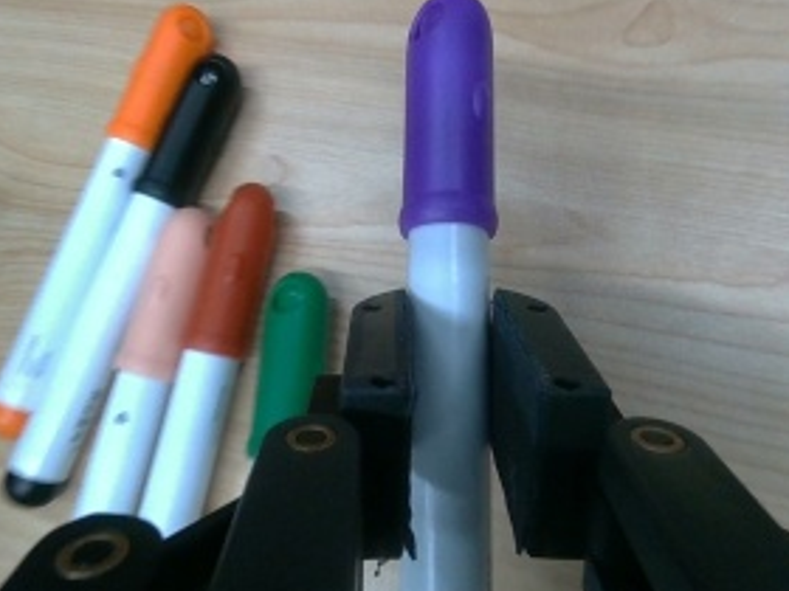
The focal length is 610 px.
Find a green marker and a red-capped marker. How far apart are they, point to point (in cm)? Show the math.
Green marker: pixel (294, 322), depth ≈ 15.0 cm
Red-capped marker: pixel (221, 327), depth ≈ 15.5 cm
Offset in the image plane ≈ 1.9 cm
Depth offset = 15.5 - 15.0 = 0.5 cm
Straight-line distance = sqrt(offset in the image plane^2 + depth offset^2) = sqrt(1.9^2 + 0.5^2) = 2.0 cm
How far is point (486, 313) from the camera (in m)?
0.103
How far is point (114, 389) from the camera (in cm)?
16.0
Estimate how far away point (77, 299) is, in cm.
17.0
